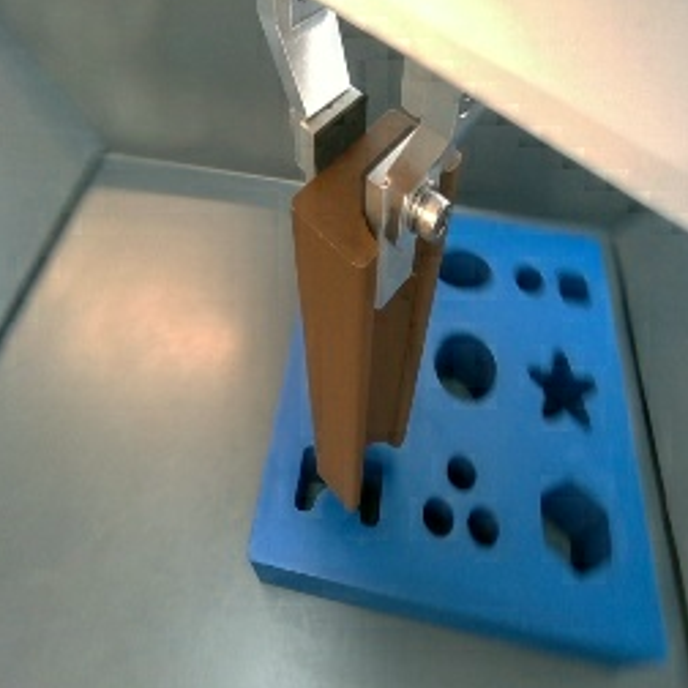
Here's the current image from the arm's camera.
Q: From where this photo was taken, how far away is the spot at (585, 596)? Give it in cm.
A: 23.8
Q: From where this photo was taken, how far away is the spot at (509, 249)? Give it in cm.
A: 34.4
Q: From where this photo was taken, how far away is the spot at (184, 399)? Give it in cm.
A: 34.0
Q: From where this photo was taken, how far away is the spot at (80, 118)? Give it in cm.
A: 43.9
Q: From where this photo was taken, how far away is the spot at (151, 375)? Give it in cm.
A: 34.9
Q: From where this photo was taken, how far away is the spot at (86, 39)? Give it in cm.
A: 38.4
